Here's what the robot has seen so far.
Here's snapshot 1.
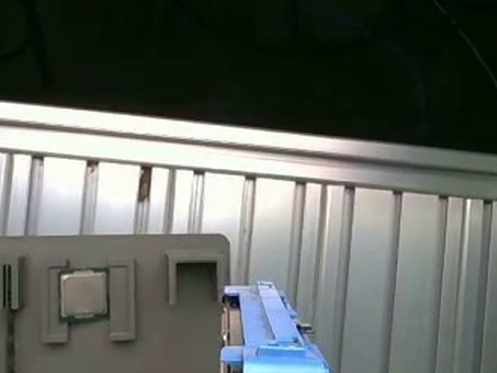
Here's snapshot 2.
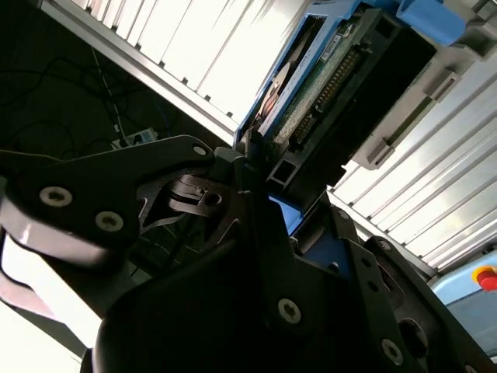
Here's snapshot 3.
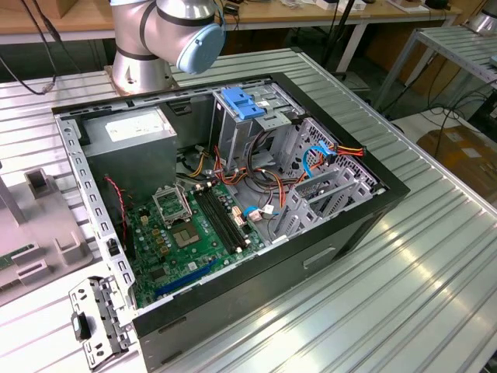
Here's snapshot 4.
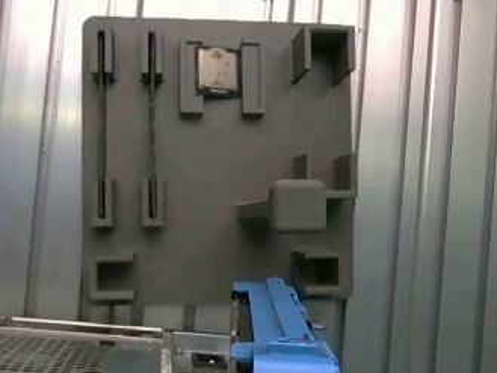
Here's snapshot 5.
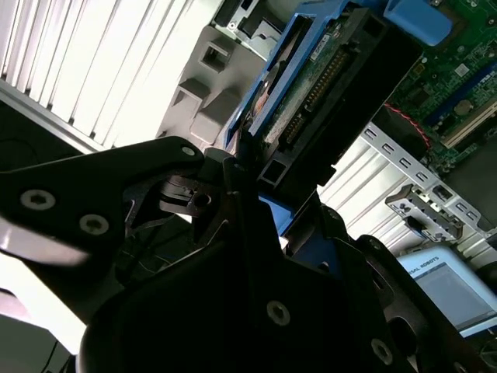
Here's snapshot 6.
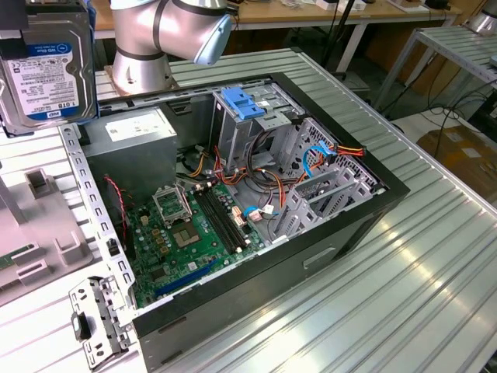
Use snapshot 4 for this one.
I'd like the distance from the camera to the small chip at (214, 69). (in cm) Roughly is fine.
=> 45 centimeters
